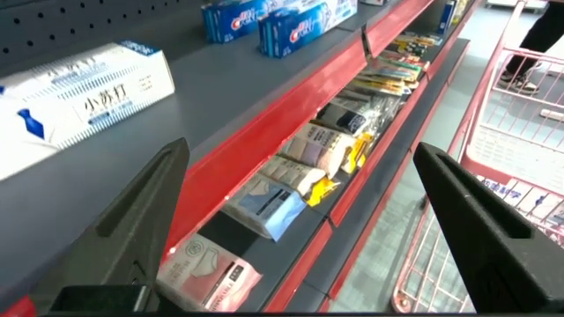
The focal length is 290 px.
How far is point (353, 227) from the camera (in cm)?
111.9
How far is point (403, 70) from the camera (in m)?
1.168
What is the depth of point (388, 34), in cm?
46.0
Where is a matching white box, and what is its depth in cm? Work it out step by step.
Pixel: (79, 92)
Edge pixels: (54, 62), (91, 135)
Size in the image = √((91 - 54)² + (135 - 62)²) = 82 px
True size ≈ 6.7 cm
Distance from the camera = focal length · true size / size in the image = 290 · 6.7 / 82 = 23.7 cm
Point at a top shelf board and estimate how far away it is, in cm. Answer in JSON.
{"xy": [220, 105], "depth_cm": 26.0}
